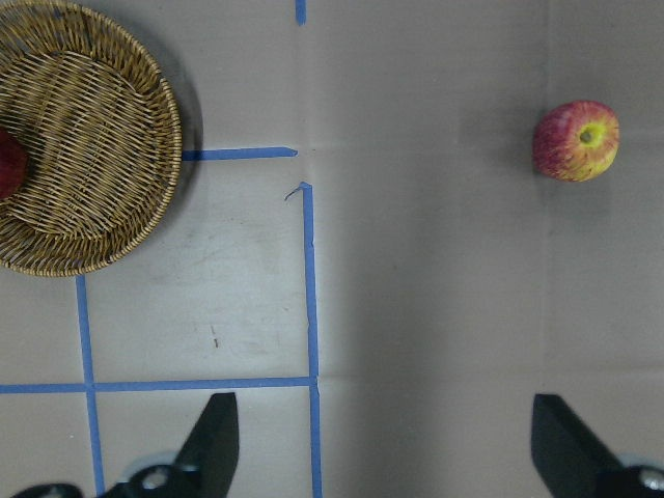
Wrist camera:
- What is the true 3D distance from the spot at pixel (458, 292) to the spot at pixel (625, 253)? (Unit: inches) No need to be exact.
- ~7 inches
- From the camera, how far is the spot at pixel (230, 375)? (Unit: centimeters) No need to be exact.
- ~51 centimeters
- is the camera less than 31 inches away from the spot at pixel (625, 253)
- yes
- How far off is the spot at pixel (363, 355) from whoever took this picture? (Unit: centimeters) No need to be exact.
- ~50 centimeters
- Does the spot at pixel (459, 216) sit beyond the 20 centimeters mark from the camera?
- yes
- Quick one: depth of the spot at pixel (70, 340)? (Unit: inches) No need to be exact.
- ~20 inches
